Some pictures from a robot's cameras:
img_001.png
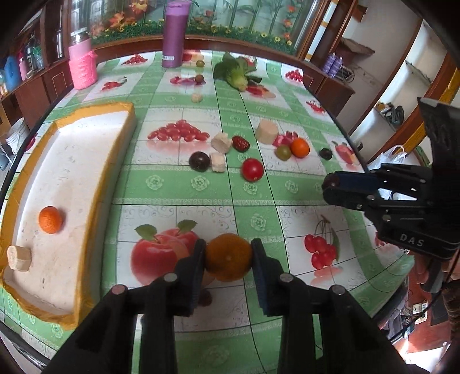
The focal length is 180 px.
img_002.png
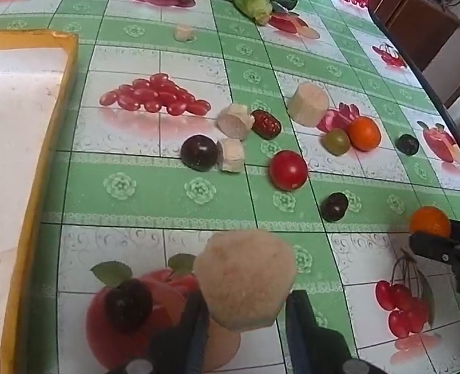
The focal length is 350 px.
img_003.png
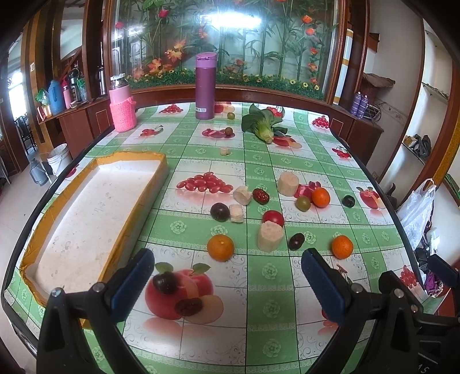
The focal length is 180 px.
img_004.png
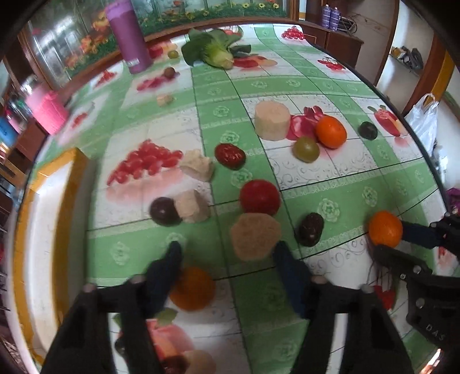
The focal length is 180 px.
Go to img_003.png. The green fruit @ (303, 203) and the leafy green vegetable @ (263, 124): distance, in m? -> 0.259
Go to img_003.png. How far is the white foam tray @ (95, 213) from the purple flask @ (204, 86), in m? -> 0.446
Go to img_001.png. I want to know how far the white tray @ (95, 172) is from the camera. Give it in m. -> 0.191
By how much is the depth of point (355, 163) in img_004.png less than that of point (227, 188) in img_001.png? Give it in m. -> 0.073
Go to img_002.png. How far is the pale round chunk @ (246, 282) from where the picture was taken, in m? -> 0.109
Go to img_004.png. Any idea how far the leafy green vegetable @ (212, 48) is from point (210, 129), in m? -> 0.191
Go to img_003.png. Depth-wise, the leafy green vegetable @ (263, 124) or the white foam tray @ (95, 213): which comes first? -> white foam tray
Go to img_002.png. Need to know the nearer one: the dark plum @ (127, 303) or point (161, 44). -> dark plum @ (127, 303)
